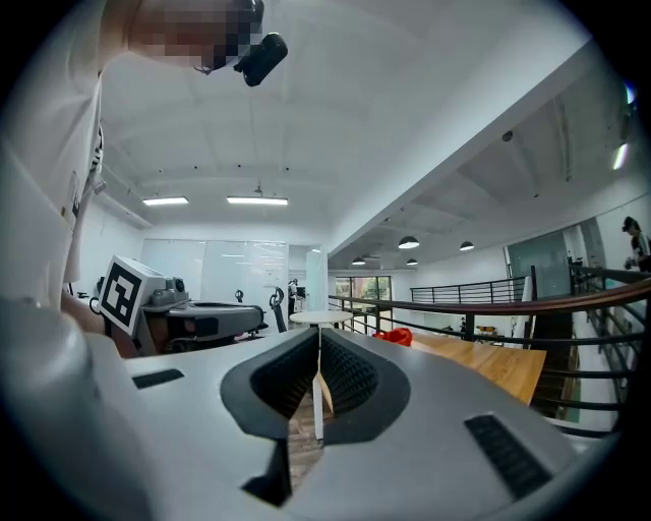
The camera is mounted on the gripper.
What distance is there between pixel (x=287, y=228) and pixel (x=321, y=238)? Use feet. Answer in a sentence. The vector from pixel (x=287, y=228) to pixel (x=321, y=238) has a length of 3.2 feet.
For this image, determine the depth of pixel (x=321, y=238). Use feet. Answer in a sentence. The depth of pixel (x=321, y=238) is 13.6 feet.
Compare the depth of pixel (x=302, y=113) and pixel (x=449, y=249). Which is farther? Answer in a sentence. Between pixel (x=449, y=249) and pixel (x=302, y=113), the one that lies farther from the camera is pixel (x=449, y=249).
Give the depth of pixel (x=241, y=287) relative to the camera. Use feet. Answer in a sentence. The distance from the camera to pixel (x=241, y=287) comes out to 11.2 feet.
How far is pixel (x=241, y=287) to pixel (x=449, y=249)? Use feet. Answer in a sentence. The straight-line distance between pixel (x=241, y=287) and pixel (x=449, y=249) is 25.4 feet.
